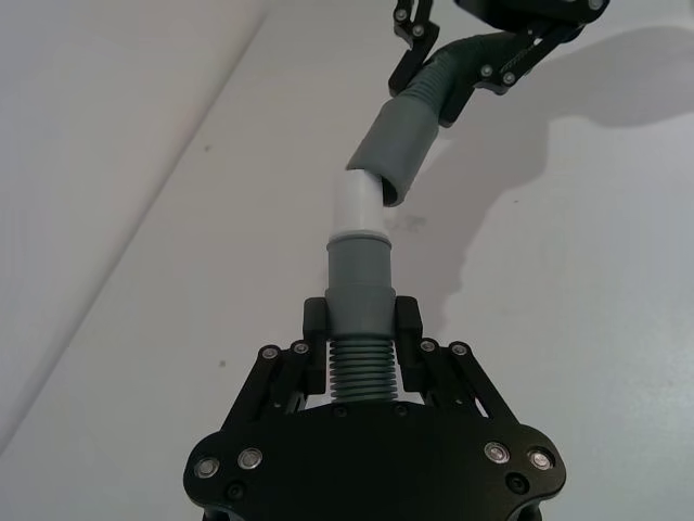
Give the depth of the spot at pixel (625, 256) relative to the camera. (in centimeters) 25.9 cm or so.
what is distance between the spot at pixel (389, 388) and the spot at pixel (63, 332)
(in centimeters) Best guess: 36.4 cm.
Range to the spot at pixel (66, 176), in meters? 0.392 m from the camera.
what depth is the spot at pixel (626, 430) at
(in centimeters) Somewhere near 21.4 cm.
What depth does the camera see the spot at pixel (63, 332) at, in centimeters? I'd say 39.1 cm.
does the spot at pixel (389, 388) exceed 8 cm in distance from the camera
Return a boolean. True
